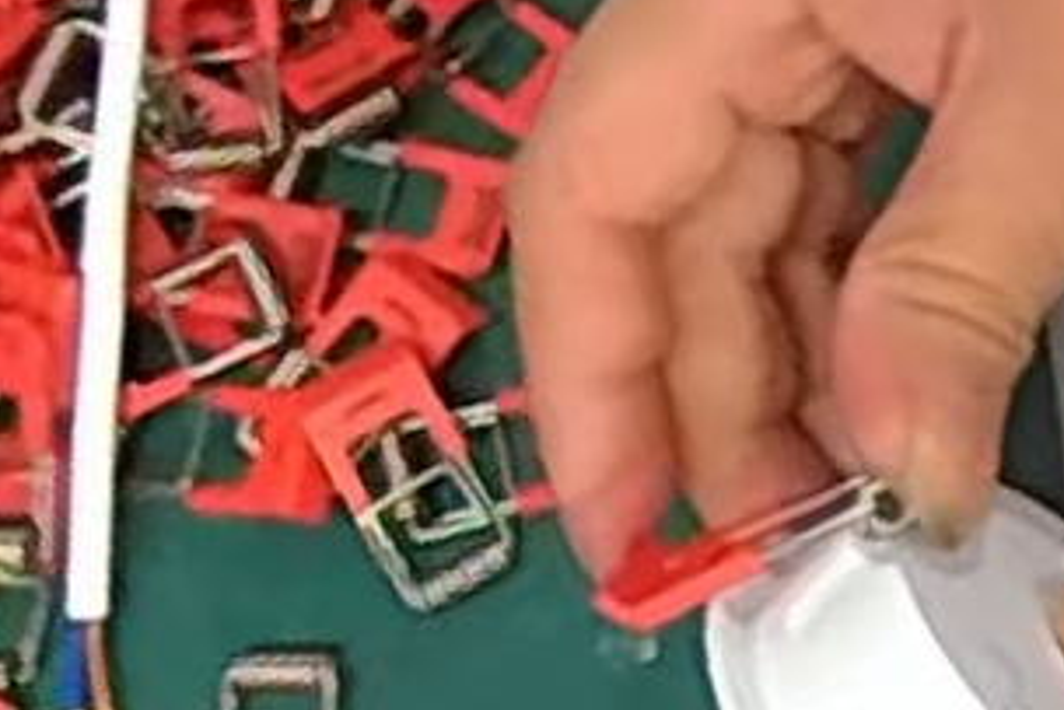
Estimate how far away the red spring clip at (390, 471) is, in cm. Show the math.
Edges: (341, 365), (475, 593)
Physical size ≈ 3.7 cm
Size in the image = √((475 − 341)² + (593 − 365)²) = 264 px
Focal length ≈ 2500 px
Depth = focal length × physical size ÷ size in the image = 2500 × 3.7 ÷ 264 = 35.0 cm
